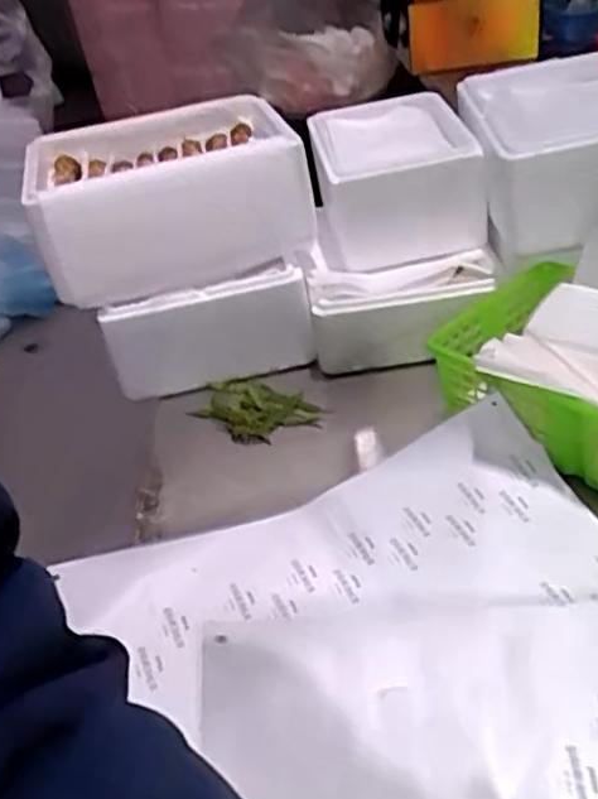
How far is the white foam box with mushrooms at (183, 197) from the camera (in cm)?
92.9
